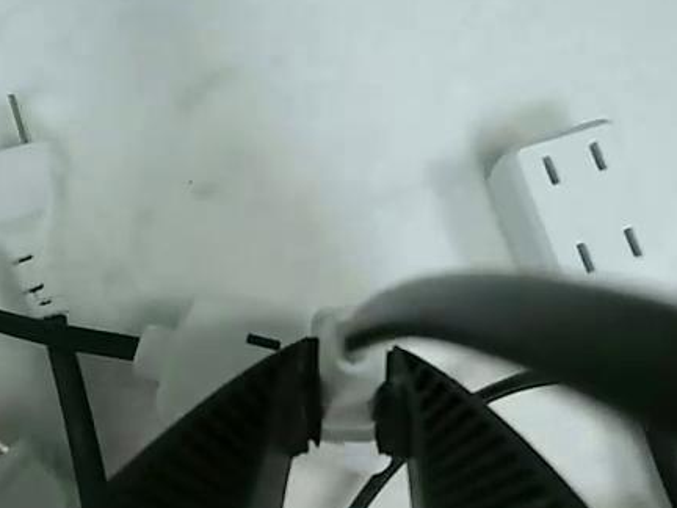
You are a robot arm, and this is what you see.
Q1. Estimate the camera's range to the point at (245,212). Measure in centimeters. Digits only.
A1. 17.8

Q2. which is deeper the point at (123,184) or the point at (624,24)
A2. point at (624,24)

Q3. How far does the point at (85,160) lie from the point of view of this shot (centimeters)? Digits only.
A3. 17.9

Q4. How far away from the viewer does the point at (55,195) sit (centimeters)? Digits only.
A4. 17.5

